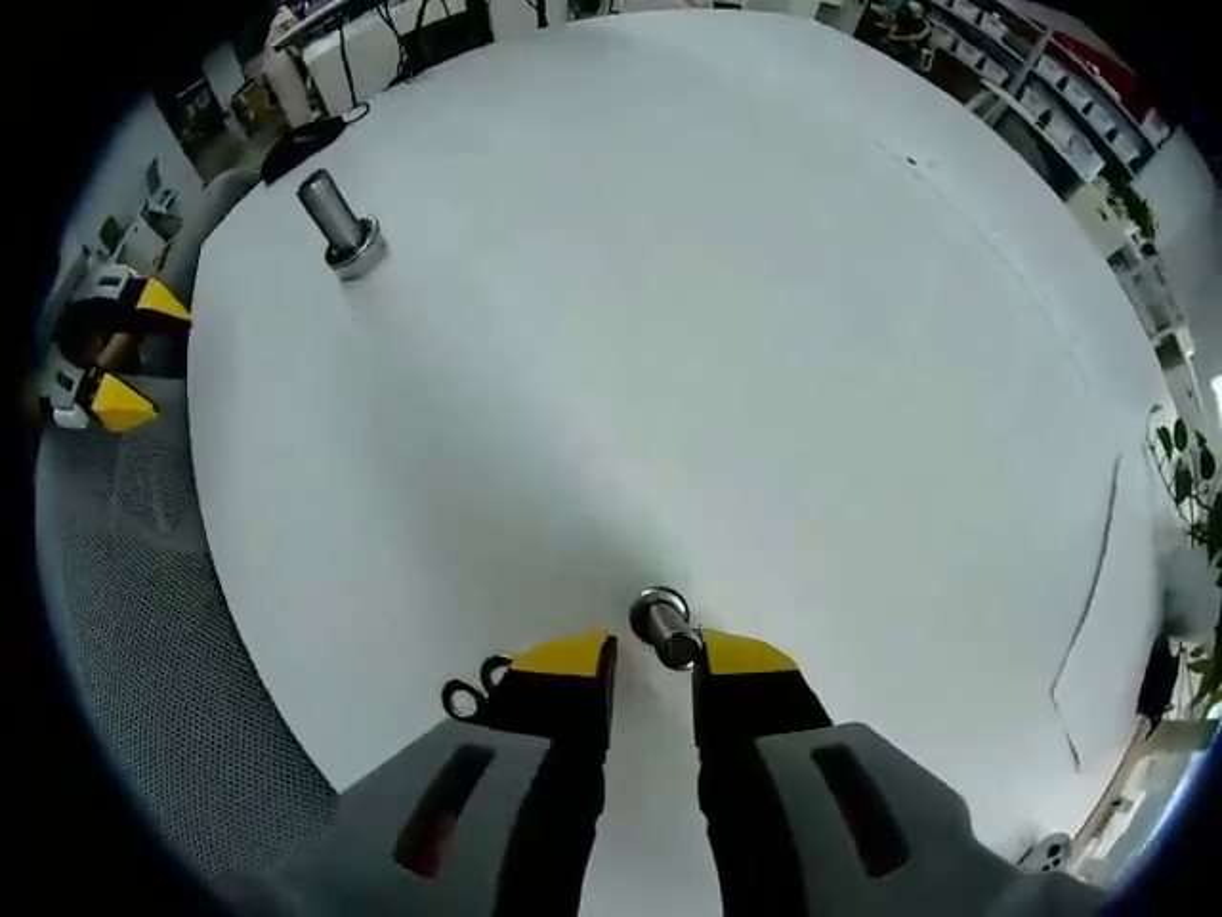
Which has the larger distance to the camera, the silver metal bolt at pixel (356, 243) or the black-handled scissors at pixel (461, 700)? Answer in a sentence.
Given the silver metal bolt at pixel (356, 243) and the black-handled scissors at pixel (461, 700), the farther one from the lens is the silver metal bolt.
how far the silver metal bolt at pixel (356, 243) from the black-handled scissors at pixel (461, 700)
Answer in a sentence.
The straight-line distance between the silver metal bolt at pixel (356, 243) and the black-handled scissors at pixel (461, 700) is 225 millimetres.
